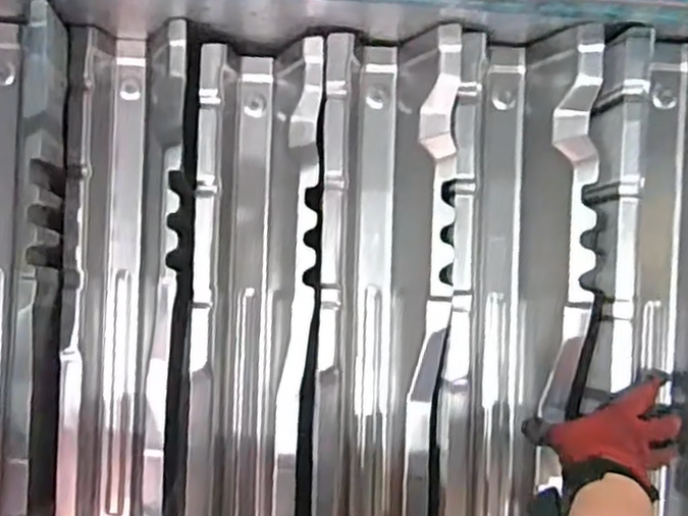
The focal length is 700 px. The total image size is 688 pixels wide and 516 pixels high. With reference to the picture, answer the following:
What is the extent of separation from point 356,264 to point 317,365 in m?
0.116

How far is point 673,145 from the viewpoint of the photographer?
71.8 centimetres

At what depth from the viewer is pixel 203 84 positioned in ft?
2.416

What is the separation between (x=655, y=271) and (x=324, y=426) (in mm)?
370

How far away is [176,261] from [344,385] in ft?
0.706

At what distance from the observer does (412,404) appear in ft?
2.338

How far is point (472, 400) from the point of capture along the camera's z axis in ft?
2.320

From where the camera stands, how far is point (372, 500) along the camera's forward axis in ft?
2.407

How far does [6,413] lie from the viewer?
0.692m

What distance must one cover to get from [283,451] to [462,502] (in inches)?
7.40

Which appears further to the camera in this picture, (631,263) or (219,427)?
(219,427)

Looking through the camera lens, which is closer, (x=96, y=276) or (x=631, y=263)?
(x=631, y=263)

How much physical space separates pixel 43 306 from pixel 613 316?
562 mm

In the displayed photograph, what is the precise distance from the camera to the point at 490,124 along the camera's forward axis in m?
0.756

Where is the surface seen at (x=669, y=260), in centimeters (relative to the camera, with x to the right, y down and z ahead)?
(32.2, 0.5, 71.9)

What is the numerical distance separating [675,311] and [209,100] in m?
0.517

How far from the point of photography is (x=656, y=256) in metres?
0.730

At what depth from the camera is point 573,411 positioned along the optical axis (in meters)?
0.718

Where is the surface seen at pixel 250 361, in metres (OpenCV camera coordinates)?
(-0.104, 0.115, 0.754)

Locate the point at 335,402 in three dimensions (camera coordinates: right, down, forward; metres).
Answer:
(-0.010, 0.149, 0.707)
